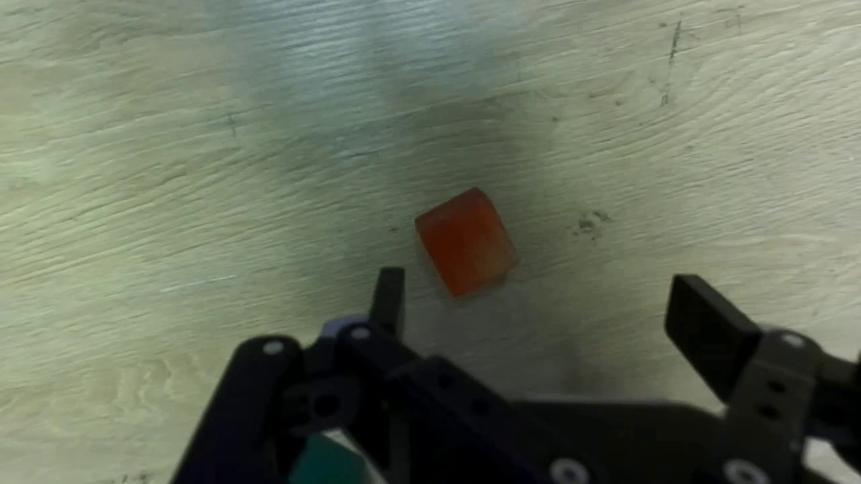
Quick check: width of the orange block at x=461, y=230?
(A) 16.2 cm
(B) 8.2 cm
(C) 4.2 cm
C
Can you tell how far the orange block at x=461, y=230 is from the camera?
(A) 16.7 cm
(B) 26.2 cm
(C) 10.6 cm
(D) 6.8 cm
B
